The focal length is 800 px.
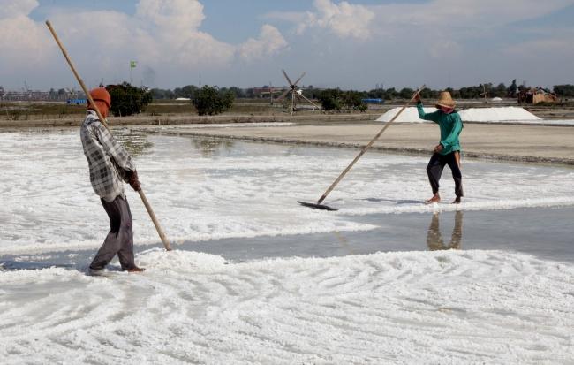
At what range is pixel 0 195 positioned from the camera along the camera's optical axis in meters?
10.8

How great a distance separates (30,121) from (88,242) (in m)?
33.1

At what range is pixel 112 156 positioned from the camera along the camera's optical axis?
5.88 m

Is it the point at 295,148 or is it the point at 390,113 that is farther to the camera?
the point at 390,113

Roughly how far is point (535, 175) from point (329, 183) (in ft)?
11.6

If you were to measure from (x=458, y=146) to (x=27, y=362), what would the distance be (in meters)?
7.11

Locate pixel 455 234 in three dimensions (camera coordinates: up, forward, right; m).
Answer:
(-0.51, 7.86, 1.64)

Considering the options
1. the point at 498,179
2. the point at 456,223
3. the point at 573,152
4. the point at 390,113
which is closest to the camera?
the point at 456,223

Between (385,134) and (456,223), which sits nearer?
(456,223)

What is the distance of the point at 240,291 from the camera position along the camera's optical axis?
552 cm

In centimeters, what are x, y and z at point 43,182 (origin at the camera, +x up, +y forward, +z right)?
(0, 1237, -374)

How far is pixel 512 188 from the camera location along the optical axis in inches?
451

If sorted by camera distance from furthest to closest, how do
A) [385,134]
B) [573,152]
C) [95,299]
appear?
[385,134] > [573,152] > [95,299]

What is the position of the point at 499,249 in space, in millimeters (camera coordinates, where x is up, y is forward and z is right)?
(-588, 7043, 1861)

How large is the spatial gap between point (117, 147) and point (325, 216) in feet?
11.8

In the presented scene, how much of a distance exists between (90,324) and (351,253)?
9.20 ft

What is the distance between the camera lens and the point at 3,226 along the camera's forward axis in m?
8.30

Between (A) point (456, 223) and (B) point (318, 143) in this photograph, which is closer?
(A) point (456, 223)

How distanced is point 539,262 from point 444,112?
3.80 metres

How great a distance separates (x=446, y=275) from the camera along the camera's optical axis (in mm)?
5980

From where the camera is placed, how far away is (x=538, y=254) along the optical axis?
22.2 feet

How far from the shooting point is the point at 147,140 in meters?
24.8

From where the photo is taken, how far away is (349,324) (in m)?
4.67
